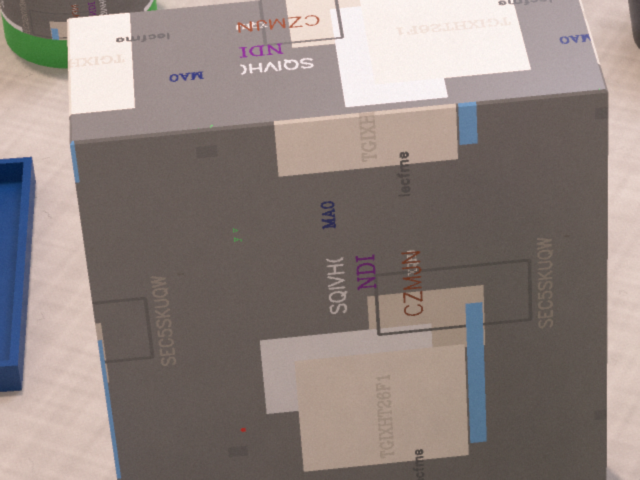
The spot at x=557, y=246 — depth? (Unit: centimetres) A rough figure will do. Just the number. 84
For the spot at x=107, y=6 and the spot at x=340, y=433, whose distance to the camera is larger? spot at x=107, y=6
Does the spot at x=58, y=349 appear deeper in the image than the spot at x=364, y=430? Yes.
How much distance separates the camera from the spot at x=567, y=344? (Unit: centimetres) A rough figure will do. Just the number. 87
